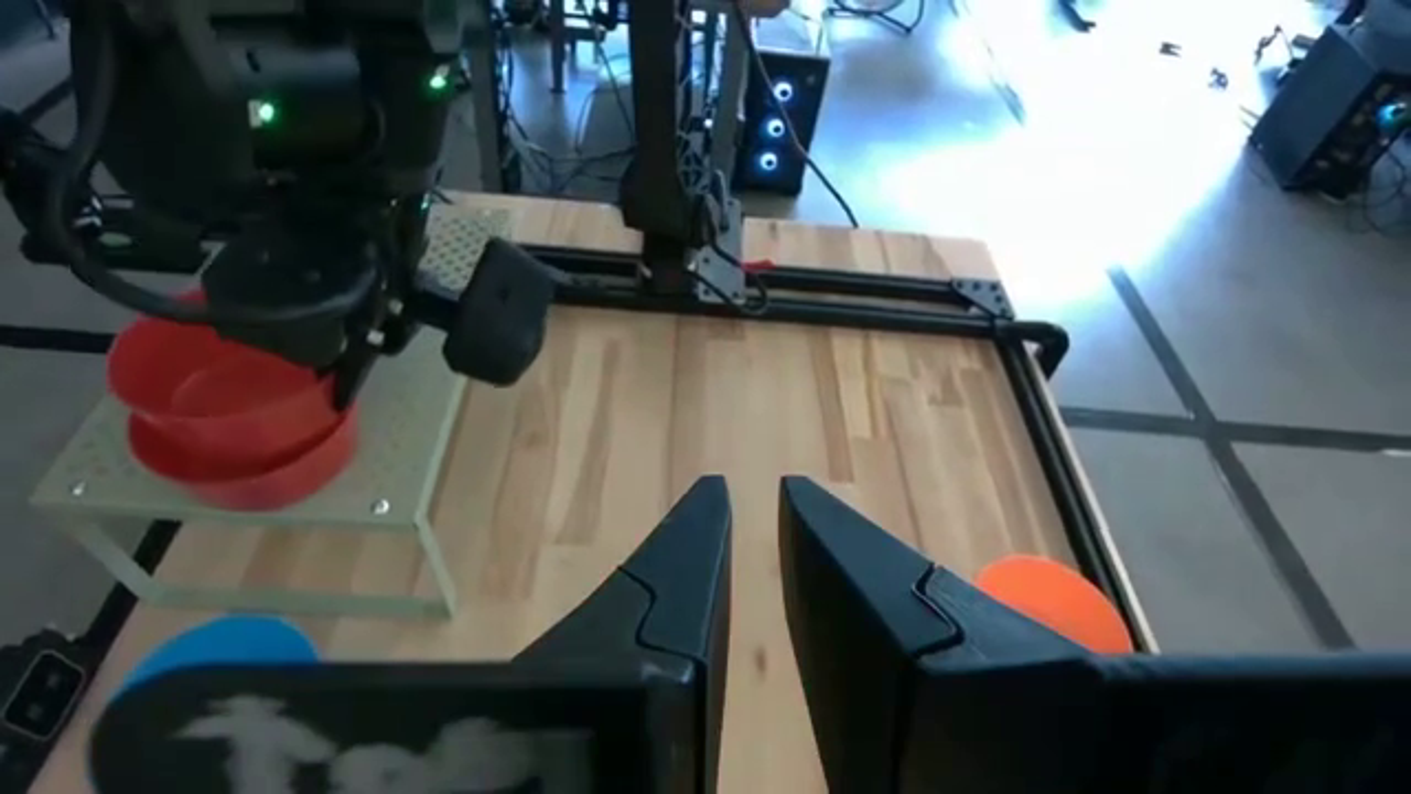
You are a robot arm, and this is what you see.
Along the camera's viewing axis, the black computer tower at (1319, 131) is 285.5 cm out.
